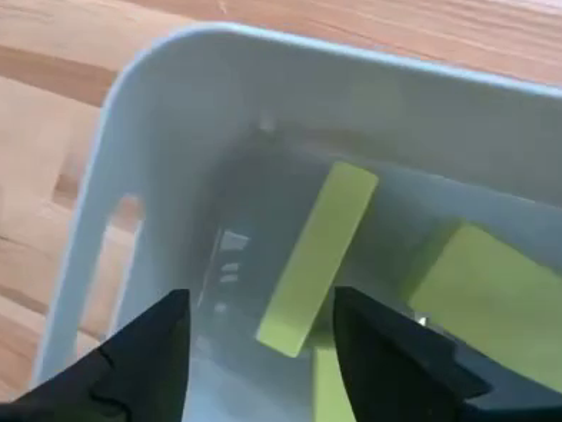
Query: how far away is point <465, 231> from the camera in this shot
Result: 138 millimetres
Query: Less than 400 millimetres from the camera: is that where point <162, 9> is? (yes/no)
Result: Yes
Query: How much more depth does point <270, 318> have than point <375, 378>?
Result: 58 millimetres
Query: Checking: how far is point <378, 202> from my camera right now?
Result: 171 millimetres
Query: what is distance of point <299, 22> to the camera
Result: 182 millimetres
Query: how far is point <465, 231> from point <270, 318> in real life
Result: 62 millimetres
